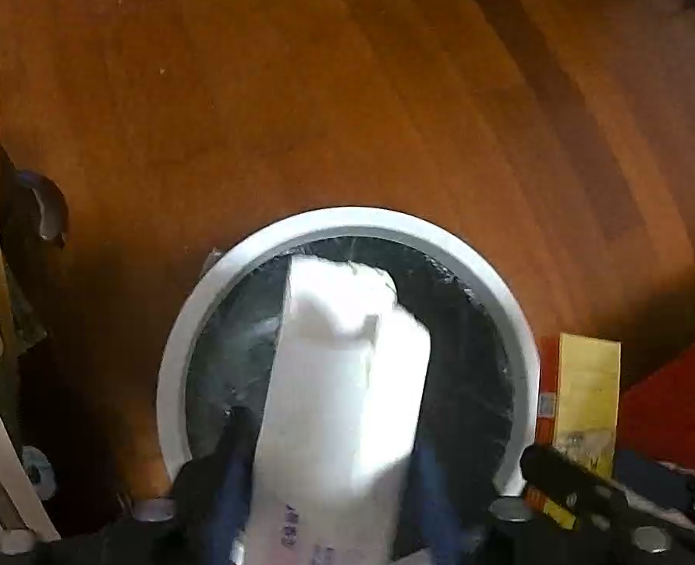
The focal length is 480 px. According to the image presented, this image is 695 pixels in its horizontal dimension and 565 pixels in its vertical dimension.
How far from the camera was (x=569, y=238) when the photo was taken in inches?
26.32

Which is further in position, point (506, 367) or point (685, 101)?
point (685, 101)

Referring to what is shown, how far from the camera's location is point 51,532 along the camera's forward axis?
0.629 feet

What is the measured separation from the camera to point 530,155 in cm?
67.7

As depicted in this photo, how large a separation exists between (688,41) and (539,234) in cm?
89.4

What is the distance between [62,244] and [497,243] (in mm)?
557

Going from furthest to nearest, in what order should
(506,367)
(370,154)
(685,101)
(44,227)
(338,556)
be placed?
1. (685,101)
2. (370,154)
3. (44,227)
4. (506,367)
5. (338,556)

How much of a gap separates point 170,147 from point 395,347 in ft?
1.725

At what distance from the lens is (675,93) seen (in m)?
0.835

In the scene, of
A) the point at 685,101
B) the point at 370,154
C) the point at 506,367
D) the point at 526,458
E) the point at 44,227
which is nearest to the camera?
the point at 526,458

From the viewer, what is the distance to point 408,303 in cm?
38.4

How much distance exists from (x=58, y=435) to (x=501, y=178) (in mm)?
671

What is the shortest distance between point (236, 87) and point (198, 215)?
0.609ft

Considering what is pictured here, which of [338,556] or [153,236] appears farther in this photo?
[153,236]

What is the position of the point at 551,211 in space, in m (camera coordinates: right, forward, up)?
(0.307, 0.668, 0.106)

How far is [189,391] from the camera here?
0.268 m

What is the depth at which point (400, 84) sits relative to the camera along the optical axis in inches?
25.26

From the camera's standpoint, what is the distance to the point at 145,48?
1.835 ft

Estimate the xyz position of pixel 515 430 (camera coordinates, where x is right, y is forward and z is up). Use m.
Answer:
(0.117, 0.308, -0.102)

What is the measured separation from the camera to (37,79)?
20.23 inches

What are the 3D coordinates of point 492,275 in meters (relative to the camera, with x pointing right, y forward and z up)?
(0.098, 0.313, 0.005)

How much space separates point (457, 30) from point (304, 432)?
29.91 inches

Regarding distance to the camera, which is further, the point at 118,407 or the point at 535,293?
the point at 535,293
